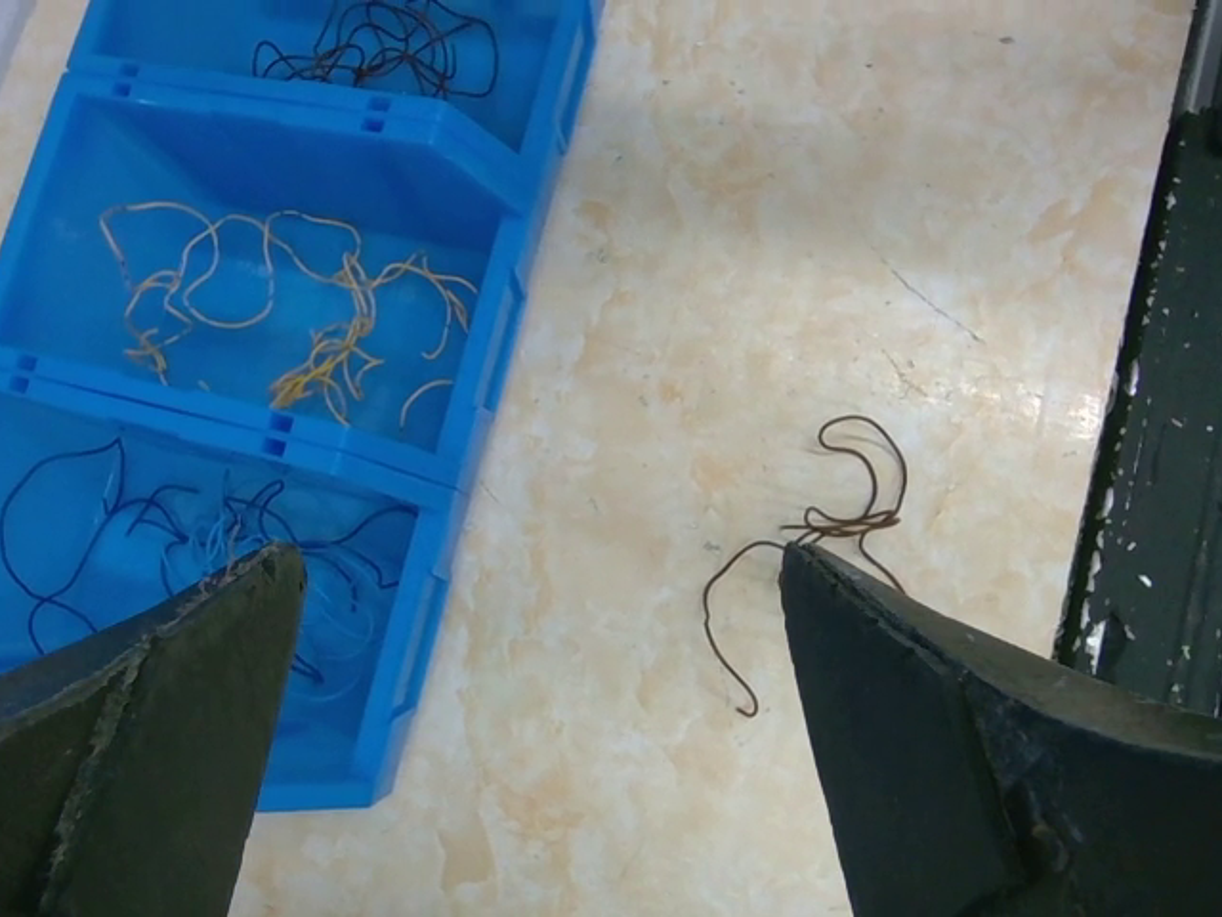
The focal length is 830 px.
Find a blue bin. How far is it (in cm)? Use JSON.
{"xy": [146, 144], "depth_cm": 43.6}
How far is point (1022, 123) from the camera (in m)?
0.43
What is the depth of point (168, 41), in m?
0.45
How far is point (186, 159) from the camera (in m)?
0.45
